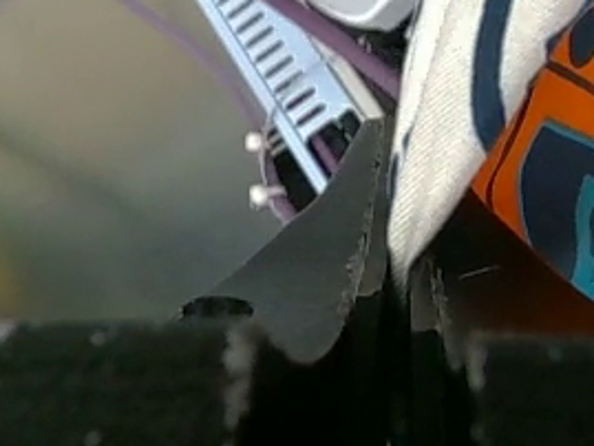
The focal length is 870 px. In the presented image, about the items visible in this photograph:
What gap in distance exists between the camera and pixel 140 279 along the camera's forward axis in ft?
1.626

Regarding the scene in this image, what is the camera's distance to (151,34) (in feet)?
1.759

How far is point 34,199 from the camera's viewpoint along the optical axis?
1.768 feet

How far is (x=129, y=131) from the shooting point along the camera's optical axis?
0.524 metres

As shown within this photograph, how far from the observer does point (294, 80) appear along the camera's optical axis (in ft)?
1.543

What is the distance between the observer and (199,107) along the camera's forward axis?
1.669 ft

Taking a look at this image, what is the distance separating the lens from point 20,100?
562 millimetres

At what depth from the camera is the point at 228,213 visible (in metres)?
0.484

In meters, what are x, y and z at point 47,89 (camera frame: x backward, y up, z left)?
(-0.556, 0.085, 0.153)

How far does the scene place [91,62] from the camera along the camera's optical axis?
0.548 metres
